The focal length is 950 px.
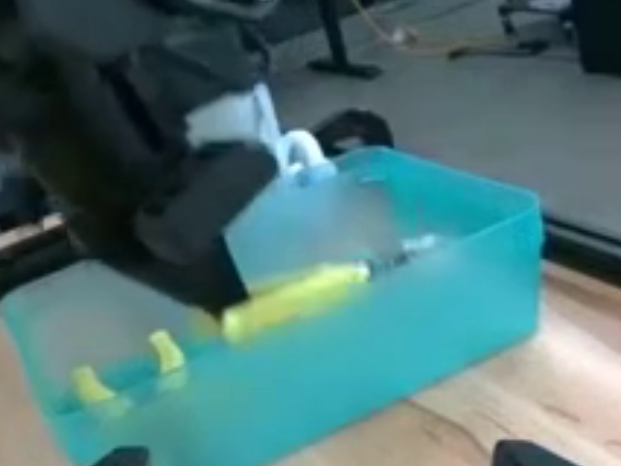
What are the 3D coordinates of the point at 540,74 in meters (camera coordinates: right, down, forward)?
(0.930, -0.636, 4.045)

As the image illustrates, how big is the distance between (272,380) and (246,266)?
18.6 centimetres

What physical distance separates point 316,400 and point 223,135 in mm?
128

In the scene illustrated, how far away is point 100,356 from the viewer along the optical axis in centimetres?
56.4

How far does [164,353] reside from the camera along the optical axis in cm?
52.3

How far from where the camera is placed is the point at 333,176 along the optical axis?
612mm

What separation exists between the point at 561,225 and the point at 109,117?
28.4 cm

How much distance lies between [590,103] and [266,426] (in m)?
3.299

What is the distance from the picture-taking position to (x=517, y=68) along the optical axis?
423.6 centimetres

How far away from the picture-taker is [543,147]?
10.636ft

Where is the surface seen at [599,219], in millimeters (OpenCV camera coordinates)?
(768, -29, 2625)

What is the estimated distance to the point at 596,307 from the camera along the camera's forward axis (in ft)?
1.604

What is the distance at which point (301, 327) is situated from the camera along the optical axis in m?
0.412

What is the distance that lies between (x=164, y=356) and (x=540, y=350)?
200 mm

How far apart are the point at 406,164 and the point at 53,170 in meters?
0.248

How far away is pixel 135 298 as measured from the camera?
572mm

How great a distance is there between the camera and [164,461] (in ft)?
1.328

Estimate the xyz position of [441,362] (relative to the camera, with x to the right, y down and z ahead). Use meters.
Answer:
(0.062, 0.062, 0.455)
